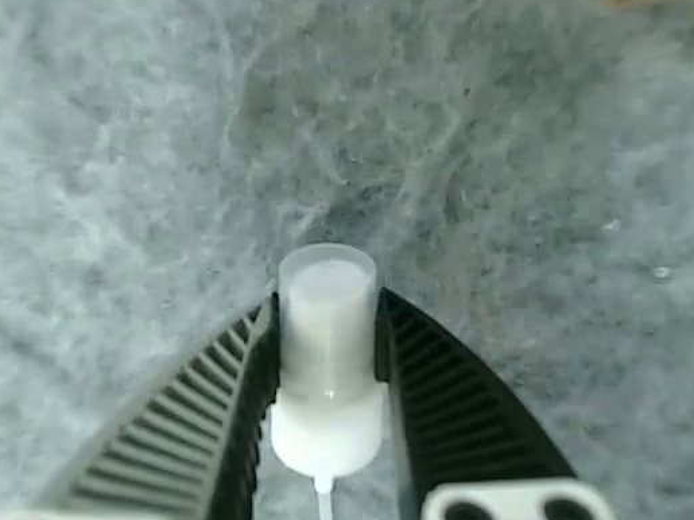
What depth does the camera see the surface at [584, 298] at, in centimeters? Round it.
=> about 14 cm
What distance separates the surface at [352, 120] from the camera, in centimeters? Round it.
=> about 13 cm
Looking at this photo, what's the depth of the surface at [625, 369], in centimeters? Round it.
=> about 14 cm
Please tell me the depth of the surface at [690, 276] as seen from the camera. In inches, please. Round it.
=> about 5 in
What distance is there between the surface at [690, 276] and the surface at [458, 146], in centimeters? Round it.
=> about 6 cm
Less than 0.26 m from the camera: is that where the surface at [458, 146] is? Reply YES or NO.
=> YES
